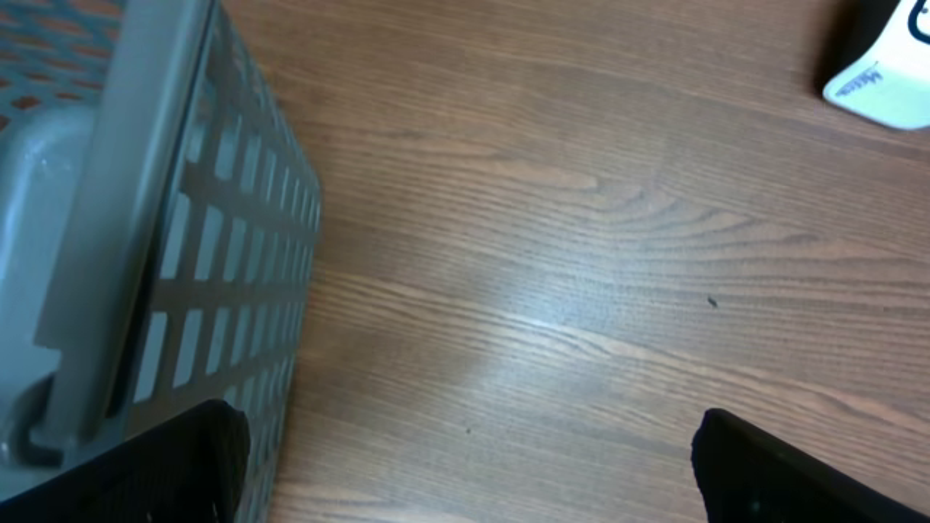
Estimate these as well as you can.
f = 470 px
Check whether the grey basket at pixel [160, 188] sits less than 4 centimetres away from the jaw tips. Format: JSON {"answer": false}
